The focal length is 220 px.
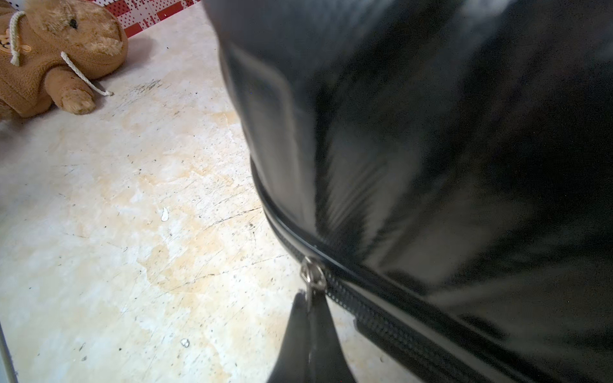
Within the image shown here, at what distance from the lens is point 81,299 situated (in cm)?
21.1

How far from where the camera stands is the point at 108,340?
19.3cm

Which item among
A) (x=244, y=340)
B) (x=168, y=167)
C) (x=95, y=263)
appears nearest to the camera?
(x=244, y=340)

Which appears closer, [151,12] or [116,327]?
[116,327]

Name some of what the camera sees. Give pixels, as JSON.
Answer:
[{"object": "black zipper track", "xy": [381, 314]}]

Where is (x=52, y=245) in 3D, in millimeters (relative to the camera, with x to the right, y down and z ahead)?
(-282, 56, 240)

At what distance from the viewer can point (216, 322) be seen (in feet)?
0.634

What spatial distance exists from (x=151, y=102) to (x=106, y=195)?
0.541 ft

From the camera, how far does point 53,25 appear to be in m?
0.314

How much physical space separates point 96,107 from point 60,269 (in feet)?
0.844

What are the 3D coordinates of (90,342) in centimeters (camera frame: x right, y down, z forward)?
(-19.1, 12.4, 19.3)

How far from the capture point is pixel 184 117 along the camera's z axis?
0.330 m

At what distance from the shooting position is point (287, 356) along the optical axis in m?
0.064

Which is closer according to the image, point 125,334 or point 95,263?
point 125,334

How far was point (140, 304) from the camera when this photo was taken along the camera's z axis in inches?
8.07

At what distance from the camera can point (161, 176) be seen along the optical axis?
0.277 metres

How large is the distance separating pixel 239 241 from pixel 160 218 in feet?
0.331

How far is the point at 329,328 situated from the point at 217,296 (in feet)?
0.544
